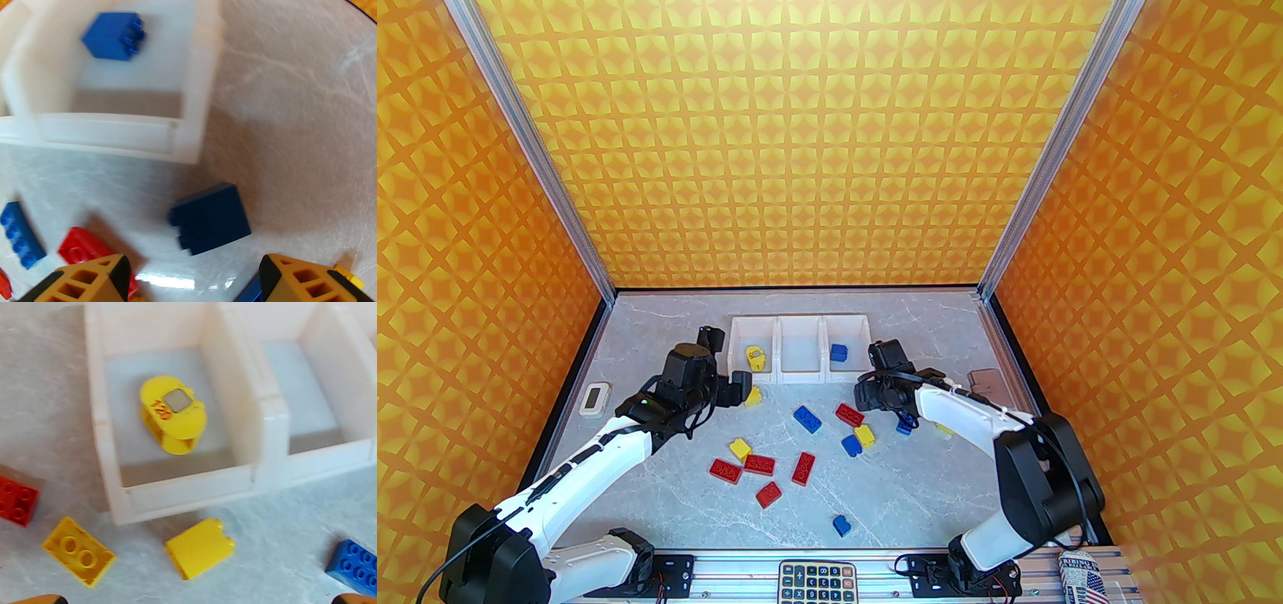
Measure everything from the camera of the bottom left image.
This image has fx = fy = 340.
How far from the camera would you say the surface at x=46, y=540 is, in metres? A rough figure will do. About 0.23 metres
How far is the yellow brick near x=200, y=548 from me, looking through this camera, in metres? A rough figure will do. About 0.23 metres
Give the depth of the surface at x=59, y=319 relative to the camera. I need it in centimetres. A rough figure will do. About 34 centimetres
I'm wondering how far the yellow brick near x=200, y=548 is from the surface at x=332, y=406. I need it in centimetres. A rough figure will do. About 21 centimetres
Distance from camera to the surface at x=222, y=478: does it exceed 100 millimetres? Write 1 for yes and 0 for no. 1
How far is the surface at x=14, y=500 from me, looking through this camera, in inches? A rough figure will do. About 9 inches
